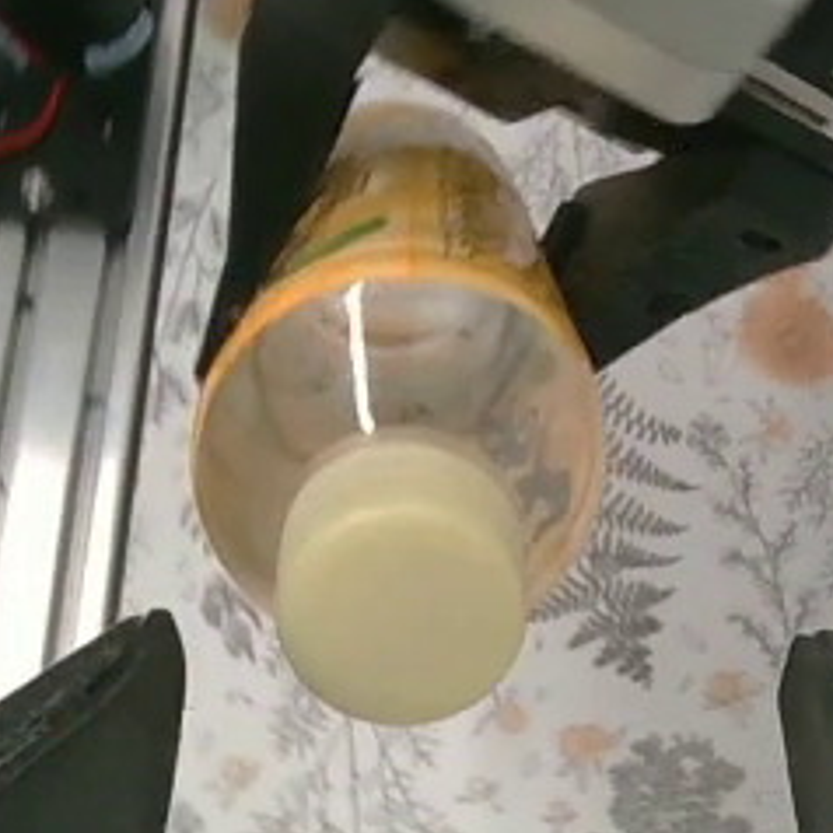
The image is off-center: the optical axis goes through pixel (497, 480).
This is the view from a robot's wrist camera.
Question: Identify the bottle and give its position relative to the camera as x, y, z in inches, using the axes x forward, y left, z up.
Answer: (6.4, 0.4, 0.1)

